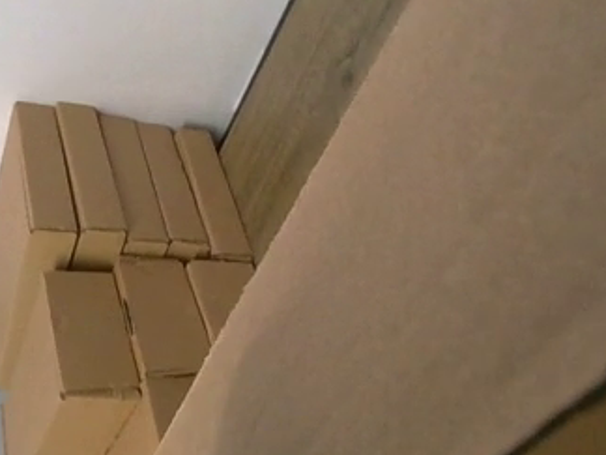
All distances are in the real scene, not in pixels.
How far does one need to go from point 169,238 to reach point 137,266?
3.3 centimetres

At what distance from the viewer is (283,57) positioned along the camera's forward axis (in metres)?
0.532

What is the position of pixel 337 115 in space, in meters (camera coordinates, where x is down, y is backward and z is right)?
(-0.070, -0.471, 0.021)

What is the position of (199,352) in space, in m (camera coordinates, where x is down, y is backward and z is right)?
(0.083, -0.478, -0.069)

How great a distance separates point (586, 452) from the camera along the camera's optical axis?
0.290 m

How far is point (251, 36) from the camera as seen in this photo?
576 mm

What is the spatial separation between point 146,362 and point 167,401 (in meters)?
0.029

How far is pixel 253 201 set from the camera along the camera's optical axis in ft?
1.829

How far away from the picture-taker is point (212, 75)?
59.2cm

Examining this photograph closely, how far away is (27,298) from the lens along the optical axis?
502 mm

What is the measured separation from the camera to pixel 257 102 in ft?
1.847

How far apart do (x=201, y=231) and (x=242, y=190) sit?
52 millimetres

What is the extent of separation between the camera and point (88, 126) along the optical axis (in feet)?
1.830

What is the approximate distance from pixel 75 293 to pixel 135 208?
8.5 centimetres

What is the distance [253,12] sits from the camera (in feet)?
1.831

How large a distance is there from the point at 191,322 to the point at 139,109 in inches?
7.78

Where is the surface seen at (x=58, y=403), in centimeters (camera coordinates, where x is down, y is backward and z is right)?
(10.7, -42.7, -14.8)
